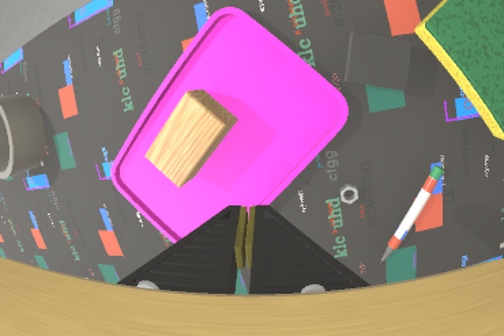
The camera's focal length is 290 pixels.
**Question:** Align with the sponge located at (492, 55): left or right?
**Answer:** Right.

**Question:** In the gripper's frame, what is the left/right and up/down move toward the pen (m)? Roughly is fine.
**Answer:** Right by 0.12 metres, down by 0.06 metres.

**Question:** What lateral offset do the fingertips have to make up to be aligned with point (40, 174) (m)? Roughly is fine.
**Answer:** Left by 0.27 metres.

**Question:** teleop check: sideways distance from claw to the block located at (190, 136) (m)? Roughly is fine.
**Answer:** Left by 0.05 metres.

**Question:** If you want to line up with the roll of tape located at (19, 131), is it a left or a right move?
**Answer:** Left.

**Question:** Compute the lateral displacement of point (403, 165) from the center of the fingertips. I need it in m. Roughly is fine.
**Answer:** Right by 0.11 metres.

